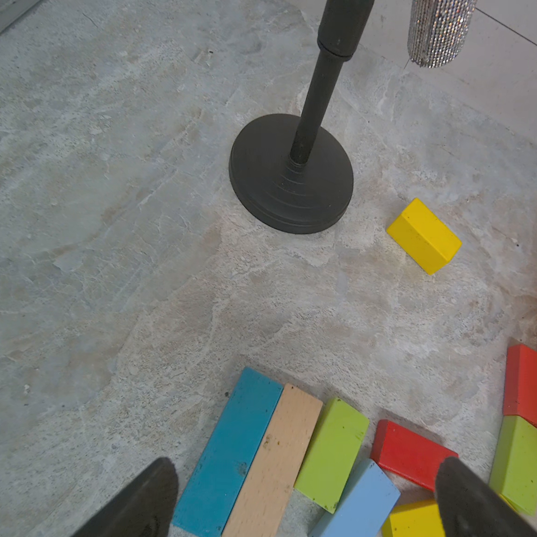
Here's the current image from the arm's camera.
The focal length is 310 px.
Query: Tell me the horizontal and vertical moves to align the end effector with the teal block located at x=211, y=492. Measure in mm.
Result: left 55 millimetres and down 85 millimetres
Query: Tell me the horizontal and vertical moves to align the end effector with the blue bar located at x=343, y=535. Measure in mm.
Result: right 21 millimetres and down 118 millimetres
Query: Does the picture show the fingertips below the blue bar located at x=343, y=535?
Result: no
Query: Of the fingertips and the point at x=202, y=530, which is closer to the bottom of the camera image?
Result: the point at x=202, y=530
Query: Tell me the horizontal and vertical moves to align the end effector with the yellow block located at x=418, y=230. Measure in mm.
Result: right 93 millimetres and up 11 millimetres
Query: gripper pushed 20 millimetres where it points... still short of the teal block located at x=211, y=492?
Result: yes
